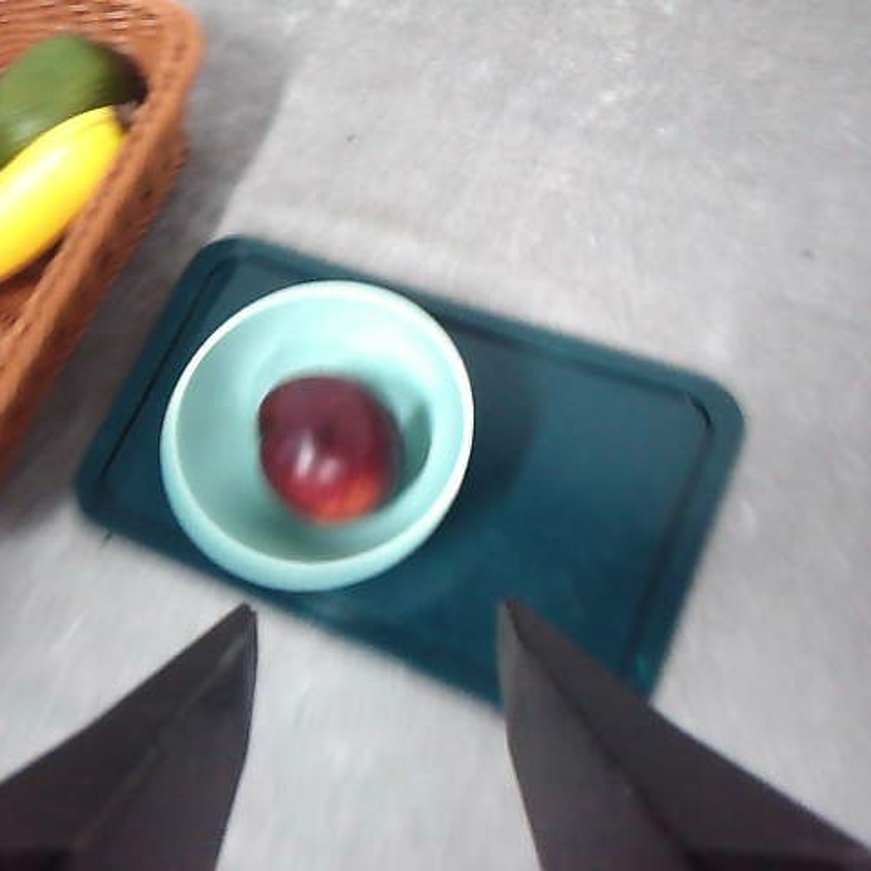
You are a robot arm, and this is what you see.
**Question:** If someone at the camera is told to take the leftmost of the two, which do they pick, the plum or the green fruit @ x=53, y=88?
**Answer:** The green fruit

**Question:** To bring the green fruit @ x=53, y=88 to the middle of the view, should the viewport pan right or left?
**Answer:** Left

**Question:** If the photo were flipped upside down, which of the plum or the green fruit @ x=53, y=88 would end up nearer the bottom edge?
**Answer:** The green fruit

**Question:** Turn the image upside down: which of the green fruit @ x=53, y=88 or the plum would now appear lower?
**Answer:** The green fruit

